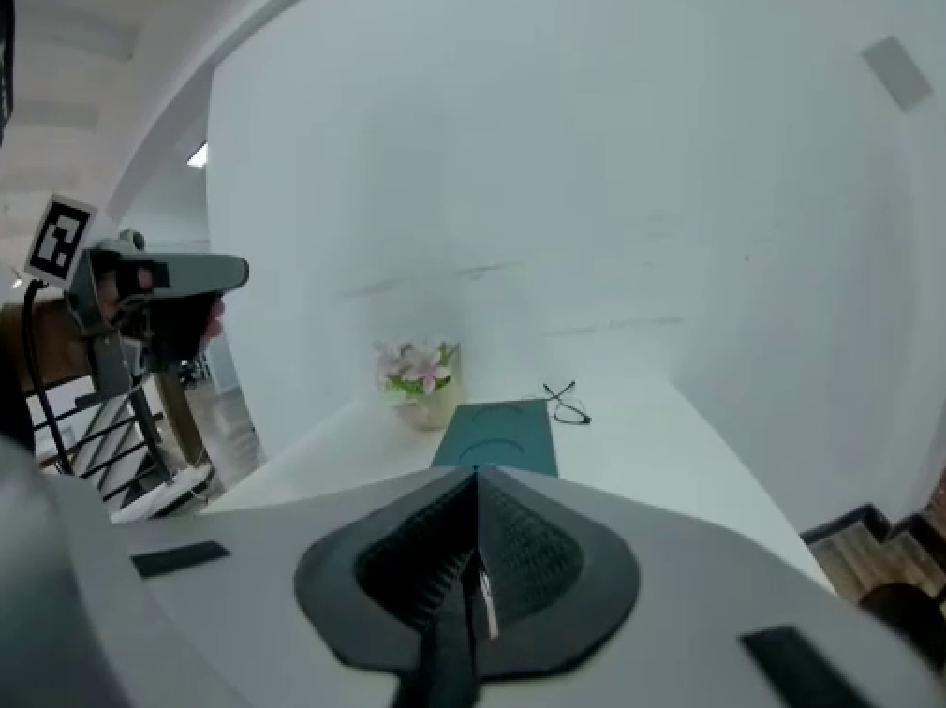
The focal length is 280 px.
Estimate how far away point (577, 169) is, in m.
0.511
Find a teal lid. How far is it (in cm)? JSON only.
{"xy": [497, 437], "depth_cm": 38.0}
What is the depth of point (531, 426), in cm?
39.6
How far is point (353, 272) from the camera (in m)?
0.682
